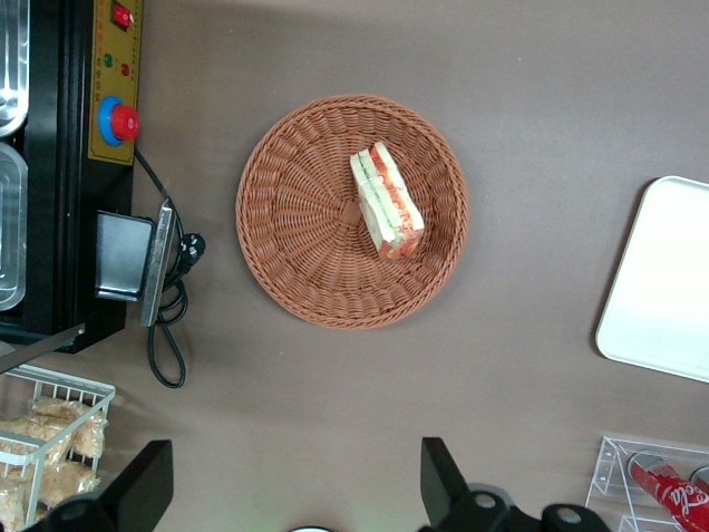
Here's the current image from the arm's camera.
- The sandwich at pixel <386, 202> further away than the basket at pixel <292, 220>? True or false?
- false
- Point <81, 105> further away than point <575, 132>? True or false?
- false
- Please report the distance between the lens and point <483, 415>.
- 62.7 cm
